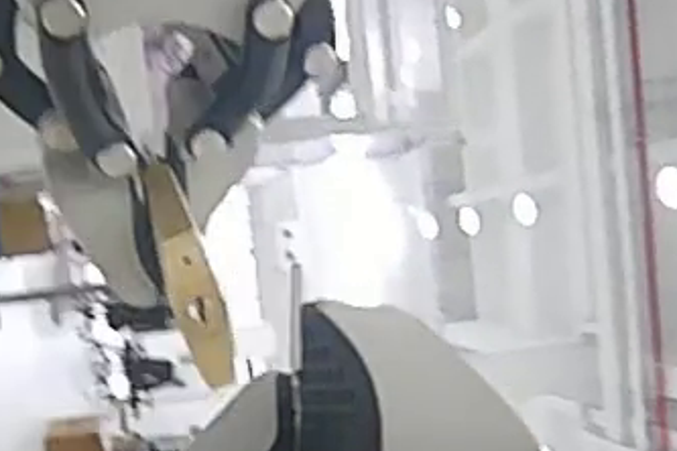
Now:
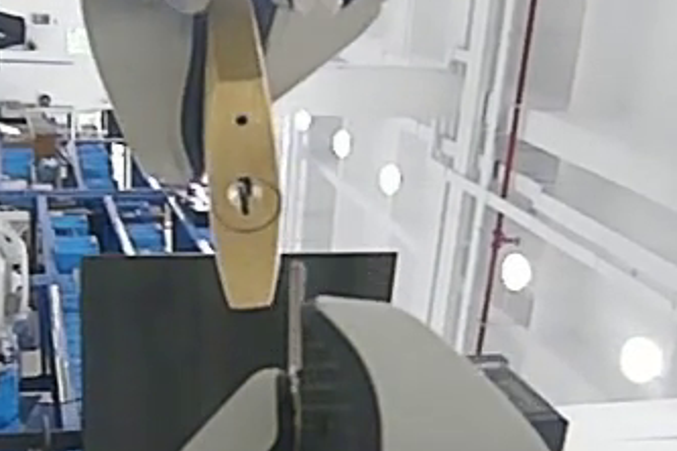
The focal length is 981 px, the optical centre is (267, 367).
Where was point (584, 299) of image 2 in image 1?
out of view
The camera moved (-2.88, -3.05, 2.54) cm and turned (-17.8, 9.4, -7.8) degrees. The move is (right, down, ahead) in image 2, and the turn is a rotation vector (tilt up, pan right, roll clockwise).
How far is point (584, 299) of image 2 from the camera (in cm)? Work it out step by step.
Same point in image 1: out of view, so can't triangulate
Depth: about 511.2 cm
